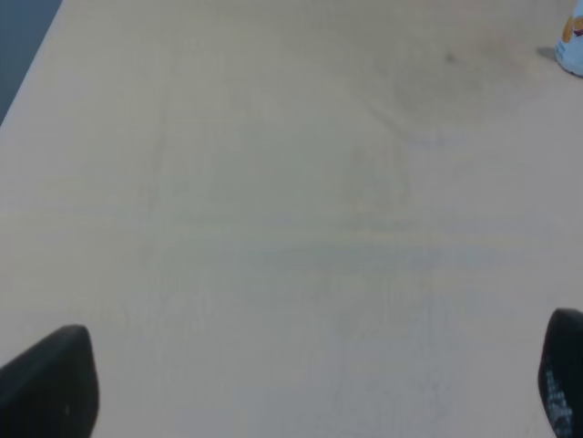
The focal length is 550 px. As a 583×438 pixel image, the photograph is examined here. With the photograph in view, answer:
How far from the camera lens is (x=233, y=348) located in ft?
1.18

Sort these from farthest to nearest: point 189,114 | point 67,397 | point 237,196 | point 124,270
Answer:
point 189,114 > point 237,196 > point 124,270 > point 67,397

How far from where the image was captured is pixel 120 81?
0.48 m

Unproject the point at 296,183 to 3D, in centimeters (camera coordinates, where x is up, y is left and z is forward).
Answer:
(3.0, 0.0, 43.2)

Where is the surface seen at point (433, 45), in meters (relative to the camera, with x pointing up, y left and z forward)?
(0.166, -0.128, 0.521)

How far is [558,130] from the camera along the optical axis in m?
0.47

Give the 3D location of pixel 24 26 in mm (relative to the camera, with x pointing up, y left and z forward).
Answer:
(190, 265, 543)

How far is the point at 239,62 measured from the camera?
49.8 cm

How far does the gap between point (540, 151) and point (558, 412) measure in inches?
15.13

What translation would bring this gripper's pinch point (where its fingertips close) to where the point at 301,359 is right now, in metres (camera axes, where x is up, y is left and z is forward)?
(-0.059, 0.000, 0.234)

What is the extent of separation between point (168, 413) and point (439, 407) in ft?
0.55

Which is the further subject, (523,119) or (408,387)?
(523,119)

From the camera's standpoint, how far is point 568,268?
40.2 cm

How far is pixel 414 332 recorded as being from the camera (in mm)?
371

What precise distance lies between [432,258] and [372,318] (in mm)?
66

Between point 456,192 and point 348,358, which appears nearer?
point 348,358

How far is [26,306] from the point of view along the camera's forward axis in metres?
0.37

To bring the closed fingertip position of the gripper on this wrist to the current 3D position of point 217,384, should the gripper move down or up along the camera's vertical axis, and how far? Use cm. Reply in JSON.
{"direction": "down", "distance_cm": 7.1}

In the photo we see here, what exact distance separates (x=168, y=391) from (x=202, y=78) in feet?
0.89

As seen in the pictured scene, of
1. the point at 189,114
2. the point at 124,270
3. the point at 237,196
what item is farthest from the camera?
the point at 189,114

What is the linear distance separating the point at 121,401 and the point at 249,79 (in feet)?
0.93

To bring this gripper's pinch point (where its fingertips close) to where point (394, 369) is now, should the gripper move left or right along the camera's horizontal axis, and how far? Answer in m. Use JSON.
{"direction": "right", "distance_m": 0.060}

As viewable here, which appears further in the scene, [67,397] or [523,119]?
[523,119]

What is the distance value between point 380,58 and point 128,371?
0.34 meters

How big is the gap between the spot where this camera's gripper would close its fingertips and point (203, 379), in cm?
24.4

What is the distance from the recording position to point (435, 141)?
46.0cm

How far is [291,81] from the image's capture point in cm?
48.9
